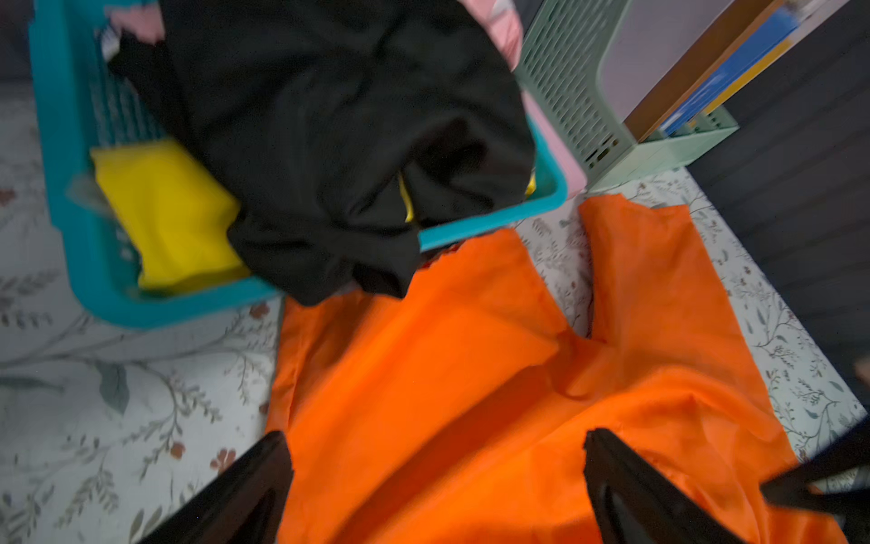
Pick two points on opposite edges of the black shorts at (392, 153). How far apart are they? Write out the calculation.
Physical size: about 21.8 cm
Edge pixels: (190, 153), (534, 153)
Size in pixels = 534 - 190 = 344 px
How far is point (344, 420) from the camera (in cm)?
24.4
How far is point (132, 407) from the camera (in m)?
0.210
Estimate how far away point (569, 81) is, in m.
0.454
